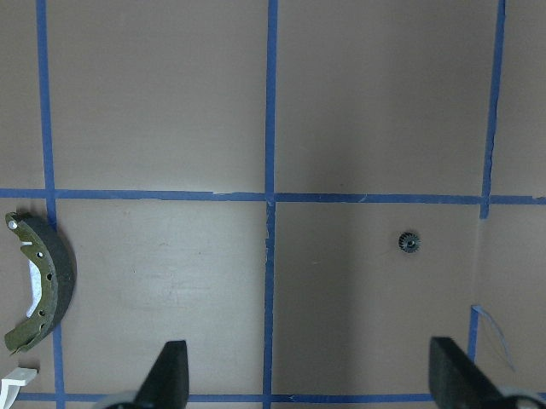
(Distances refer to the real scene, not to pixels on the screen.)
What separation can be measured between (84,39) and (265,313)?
35.5 cm

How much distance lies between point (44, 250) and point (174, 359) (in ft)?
1.137

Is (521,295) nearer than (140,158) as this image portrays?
No

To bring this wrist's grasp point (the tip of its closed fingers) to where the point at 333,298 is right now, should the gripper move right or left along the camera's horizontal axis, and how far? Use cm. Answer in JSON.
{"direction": "right", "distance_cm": 5.4}

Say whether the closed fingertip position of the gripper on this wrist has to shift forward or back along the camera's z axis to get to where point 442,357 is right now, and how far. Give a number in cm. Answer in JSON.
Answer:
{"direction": "back", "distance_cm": 2.7}

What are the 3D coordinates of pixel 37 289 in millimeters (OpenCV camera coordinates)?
(-263, 92, 438)

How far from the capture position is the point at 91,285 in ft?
1.461

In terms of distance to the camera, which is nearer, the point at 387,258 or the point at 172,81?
the point at 172,81

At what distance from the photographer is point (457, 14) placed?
420 millimetres

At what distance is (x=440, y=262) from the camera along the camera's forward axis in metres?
0.453

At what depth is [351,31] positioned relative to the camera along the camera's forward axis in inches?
16.50

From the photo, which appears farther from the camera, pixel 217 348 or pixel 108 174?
pixel 217 348

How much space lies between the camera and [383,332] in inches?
18.17

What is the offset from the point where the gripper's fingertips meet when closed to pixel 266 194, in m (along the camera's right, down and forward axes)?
(-0.022, -0.070, 0.278)

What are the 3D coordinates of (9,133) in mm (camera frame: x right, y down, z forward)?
(-284, -78, 422)

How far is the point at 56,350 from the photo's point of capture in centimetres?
45.3

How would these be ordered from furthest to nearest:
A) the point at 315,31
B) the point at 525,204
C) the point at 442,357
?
1. the point at 525,204
2. the point at 315,31
3. the point at 442,357

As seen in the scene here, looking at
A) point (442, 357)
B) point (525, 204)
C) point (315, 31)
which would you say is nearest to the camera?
point (442, 357)

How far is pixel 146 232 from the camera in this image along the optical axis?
1.442 feet

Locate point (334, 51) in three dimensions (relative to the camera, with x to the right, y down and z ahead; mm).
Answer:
(63, -165, 421)

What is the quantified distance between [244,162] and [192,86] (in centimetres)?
9.7

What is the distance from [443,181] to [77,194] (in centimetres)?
40.4

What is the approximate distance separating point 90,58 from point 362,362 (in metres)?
0.453

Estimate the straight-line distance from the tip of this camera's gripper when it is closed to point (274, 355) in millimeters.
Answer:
324

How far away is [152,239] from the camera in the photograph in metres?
0.441

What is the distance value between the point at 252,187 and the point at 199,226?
74mm

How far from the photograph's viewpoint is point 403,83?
42.7 cm
